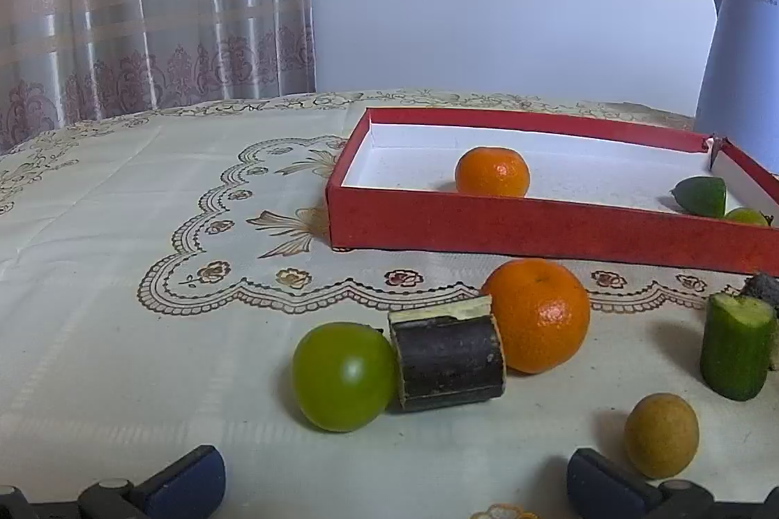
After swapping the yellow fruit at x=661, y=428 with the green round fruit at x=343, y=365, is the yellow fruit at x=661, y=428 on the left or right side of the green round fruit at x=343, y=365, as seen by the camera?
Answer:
Left.
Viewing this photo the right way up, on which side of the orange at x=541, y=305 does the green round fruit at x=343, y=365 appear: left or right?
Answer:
Left.
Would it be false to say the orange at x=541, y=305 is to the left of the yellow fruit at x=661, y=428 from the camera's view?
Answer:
No.
